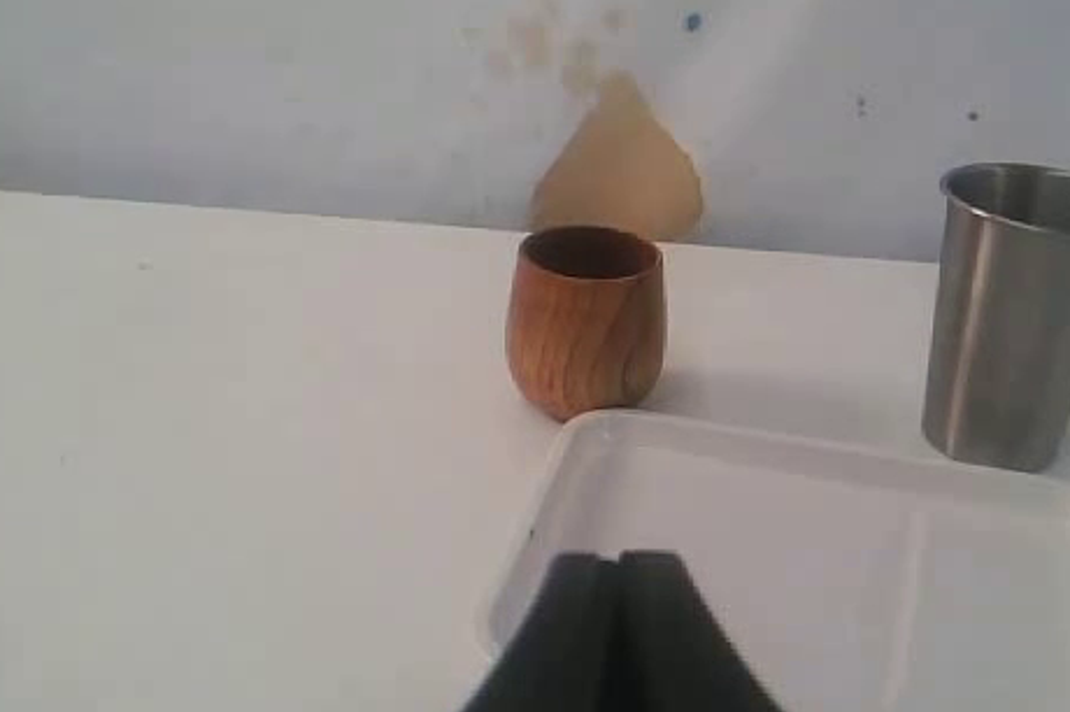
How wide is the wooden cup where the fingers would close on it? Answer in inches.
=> Approx. 2.8 inches
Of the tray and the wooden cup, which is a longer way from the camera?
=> The wooden cup
